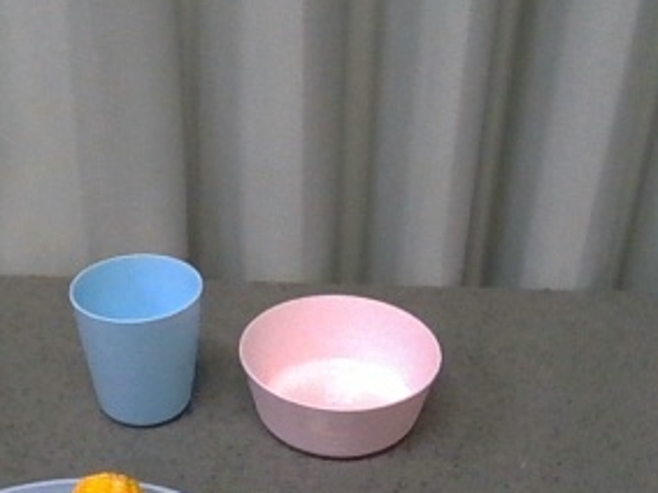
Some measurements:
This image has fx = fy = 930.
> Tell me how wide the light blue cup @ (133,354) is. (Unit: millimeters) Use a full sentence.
In reality, the light blue cup @ (133,354) is 65 mm wide.
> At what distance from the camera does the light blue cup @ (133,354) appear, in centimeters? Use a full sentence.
The distance from the camera to the light blue cup @ (133,354) is 52.6 cm.
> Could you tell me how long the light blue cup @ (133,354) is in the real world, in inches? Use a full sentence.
Based on the photo, the length of the light blue cup @ (133,354) is estimated at 4.2 in.
